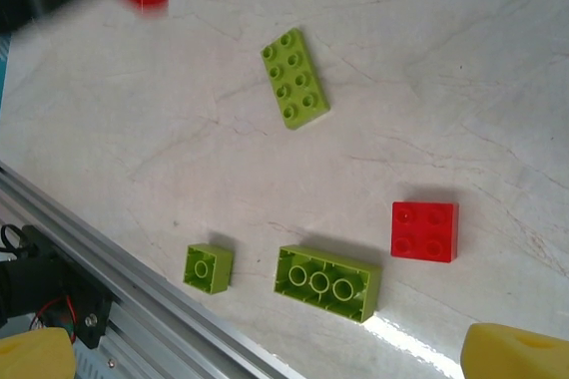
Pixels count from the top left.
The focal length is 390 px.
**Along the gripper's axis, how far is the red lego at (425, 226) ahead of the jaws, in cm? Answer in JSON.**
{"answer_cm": 11.6}

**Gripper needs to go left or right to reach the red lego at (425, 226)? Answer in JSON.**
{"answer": "right"}

